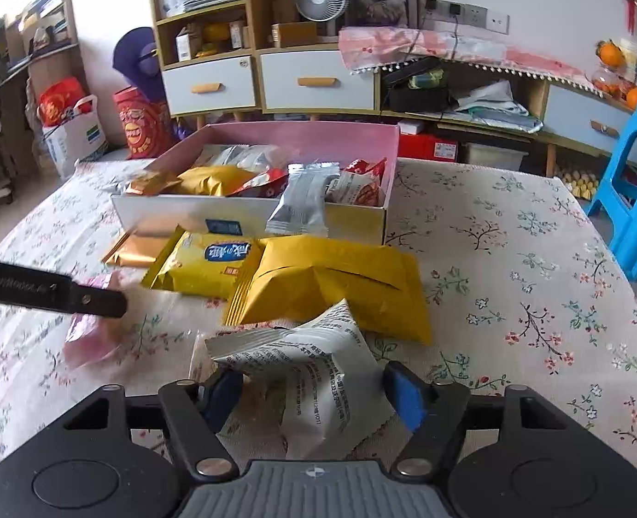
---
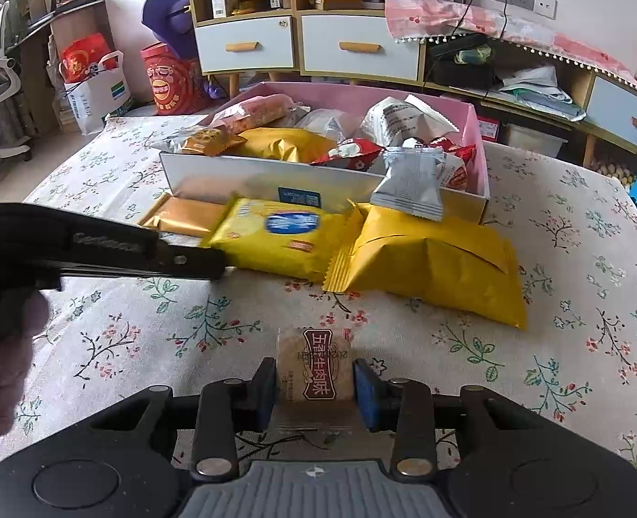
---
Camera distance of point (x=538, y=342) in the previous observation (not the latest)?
About 18.6 centimetres from the camera.
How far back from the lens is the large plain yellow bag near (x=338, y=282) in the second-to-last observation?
Roughly 18.3 centimetres from the viewpoint.
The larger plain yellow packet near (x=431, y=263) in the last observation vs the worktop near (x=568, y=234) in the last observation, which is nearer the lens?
The larger plain yellow packet is closer to the camera.
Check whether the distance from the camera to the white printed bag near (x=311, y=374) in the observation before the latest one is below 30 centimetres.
yes
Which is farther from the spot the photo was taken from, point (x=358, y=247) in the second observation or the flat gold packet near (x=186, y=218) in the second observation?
The flat gold packet near (x=186, y=218) in the second observation is more distant.
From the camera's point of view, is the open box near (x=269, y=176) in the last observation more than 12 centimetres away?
yes
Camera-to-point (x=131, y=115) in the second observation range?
About 140.3 centimetres.
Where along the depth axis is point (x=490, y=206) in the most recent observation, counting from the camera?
Approximately 26.3 centimetres.
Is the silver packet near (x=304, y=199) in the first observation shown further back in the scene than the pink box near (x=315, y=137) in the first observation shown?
no
